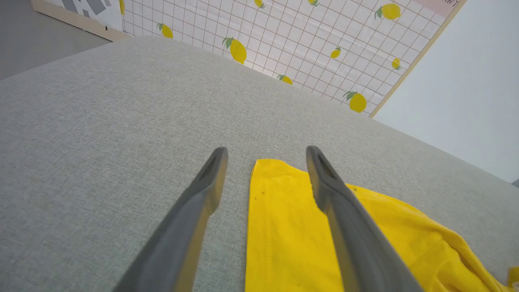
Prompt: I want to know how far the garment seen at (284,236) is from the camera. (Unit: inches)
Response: About 6.3 inches

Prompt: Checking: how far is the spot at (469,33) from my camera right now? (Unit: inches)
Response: About 24.1 inches

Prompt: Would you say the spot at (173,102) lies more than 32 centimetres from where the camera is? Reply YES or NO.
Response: NO

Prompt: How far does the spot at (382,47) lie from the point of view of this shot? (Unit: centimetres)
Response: About 75.0 centimetres

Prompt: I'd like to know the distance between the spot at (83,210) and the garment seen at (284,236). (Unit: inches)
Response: About 5.9 inches

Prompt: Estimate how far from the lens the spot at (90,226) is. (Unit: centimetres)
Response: About 13.1 centimetres

